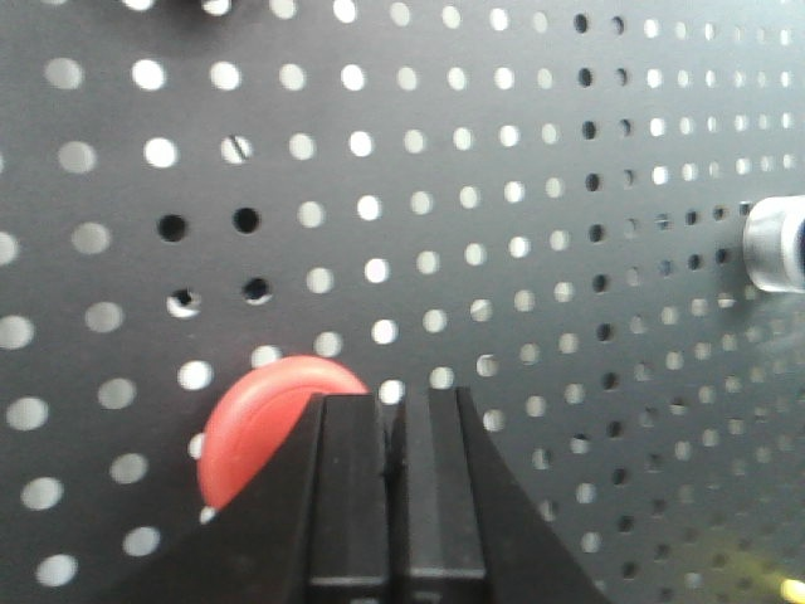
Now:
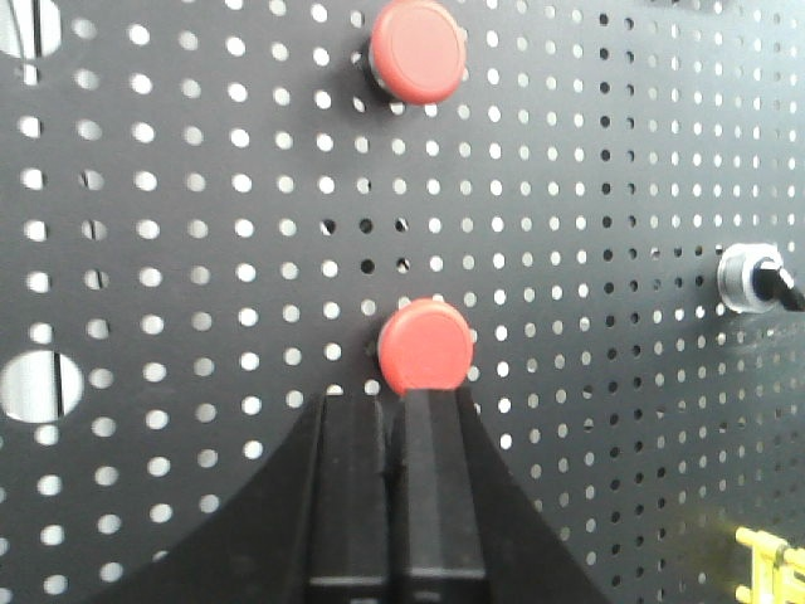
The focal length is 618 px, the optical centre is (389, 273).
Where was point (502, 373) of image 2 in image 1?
hidden
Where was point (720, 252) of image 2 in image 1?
[745, 210]
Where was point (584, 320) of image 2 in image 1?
[567, 334]
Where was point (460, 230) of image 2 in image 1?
[358, 219]
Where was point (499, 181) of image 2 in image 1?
[419, 130]
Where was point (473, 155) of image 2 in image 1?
[369, 86]
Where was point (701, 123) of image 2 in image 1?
[714, 25]
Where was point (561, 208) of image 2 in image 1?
[523, 166]
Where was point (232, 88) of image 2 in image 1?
out of view
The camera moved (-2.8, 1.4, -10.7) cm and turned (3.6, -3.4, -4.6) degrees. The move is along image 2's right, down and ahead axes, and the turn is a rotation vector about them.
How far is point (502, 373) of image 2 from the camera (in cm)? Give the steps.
In image 1: hidden, so can't triangulate
Estimated depth ≈ 27.2 cm
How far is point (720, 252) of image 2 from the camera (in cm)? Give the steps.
In image 1: (745, 210)
Lens distortion: small
With the camera's turn undone = (745, 210) rotated by (-3.6, 3.4, 4.6) degrees = (797, 279)
Shift in x = 797 - 720 = 77 px
Pixels from centre = 797 - 389 = 408 px
Depth = (focal length · move right - pixels from centre · move ahead) / shift = (618 · (-2.8) - 408 · (-10.7)) / 77 = (-1730.4 - (-4365.6)) / 77 = 2635.2 / 77 = 34.2 cm
